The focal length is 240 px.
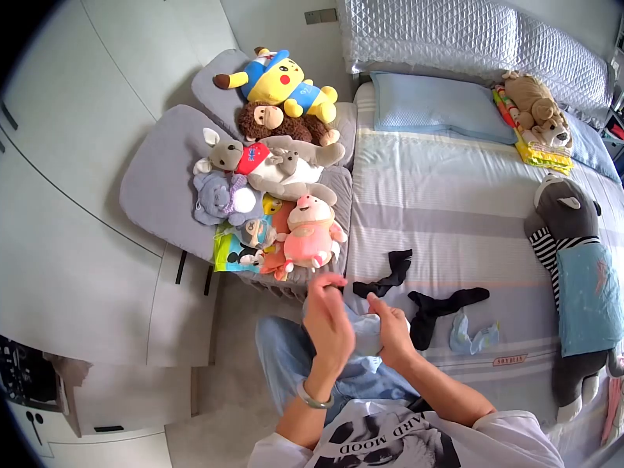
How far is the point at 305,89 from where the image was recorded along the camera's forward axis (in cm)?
85.0

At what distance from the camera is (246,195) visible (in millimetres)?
631

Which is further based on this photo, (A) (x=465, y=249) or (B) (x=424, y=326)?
(A) (x=465, y=249)

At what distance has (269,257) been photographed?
27.48 inches

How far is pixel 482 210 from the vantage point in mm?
670

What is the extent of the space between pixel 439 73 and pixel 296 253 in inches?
44.56

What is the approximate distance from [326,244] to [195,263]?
0.68m

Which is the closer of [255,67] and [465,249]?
[465,249]

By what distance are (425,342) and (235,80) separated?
3.441 feet

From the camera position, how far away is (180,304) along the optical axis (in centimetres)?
86.9

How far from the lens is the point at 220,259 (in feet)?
2.11

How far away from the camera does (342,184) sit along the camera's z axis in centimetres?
79.5

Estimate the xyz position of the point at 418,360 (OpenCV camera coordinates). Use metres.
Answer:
(0.153, 0.186, 0.293)

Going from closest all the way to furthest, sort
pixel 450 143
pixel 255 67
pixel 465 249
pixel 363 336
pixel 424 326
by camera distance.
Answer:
pixel 363 336 < pixel 424 326 < pixel 465 249 < pixel 255 67 < pixel 450 143

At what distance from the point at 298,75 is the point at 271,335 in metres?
0.95

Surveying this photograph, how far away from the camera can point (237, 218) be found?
63.4 cm

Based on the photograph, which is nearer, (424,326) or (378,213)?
(424,326)

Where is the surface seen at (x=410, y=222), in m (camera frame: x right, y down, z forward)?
(0.307, -0.038, 0.706)

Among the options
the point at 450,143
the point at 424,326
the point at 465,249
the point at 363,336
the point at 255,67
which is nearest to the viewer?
the point at 363,336

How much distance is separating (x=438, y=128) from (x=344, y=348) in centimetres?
97.0

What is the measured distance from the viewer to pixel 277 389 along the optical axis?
1.731 feet

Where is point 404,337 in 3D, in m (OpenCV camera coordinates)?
(0.134, 0.155, 0.314)

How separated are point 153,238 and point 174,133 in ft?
1.33
